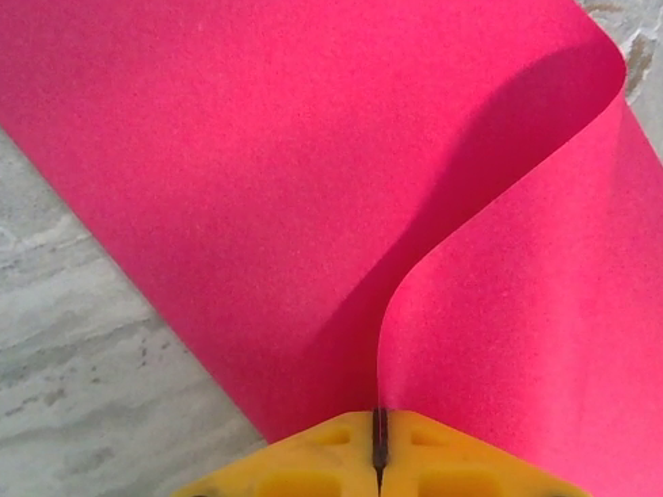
> Does the spot at <576, 322> lie beyond 5 inches of the camera?
A: No
B: Yes
A
> How far is the spot at <571, 463> from me, looking through this camera?
A: 6 inches
B: 9 inches
C: 4 inches
D: 3 inches
C
> What distance separates the spot at <350, 67> from the camera?
A: 6 inches
B: 4 inches
B
> Estimate the camera's range to the spot at <635, 415>.
A: 28 inches
B: 4 inches
C: 8 inches
D: 15 inches
B
